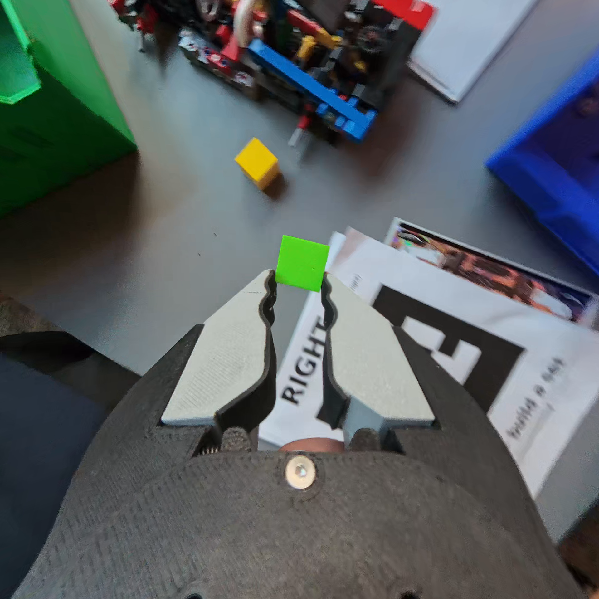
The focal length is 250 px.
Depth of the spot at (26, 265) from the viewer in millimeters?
That's 251 mm.
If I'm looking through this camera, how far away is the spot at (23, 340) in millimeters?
The camera is 296 mm from the spot at (23, 340).
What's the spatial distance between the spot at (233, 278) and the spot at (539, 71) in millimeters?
It comes to 321 mm.
